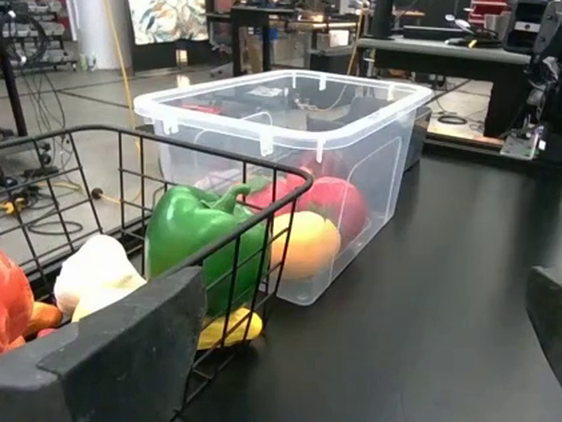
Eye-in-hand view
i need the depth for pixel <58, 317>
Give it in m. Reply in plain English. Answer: In camera coordinates, pixel <58, 317> has a depth of 0.317 metres.
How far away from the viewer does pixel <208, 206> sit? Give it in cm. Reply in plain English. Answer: Pixel <208, 206> is at a depth of 26.9 centimetres.
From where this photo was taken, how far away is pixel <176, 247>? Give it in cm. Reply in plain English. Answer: Looking through the camera, pixel <176, 247> is about 24.8 centimetres away.
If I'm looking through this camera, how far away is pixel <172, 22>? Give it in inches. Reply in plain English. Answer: From the viewpoint of this photo, pixel <172, 22> is 223.2 inches away.
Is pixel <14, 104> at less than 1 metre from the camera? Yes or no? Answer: no
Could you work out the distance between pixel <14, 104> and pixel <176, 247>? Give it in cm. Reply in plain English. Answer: The distance of pixel <14, 104> from pixel <176, 247> is about 360.6 centimetres.
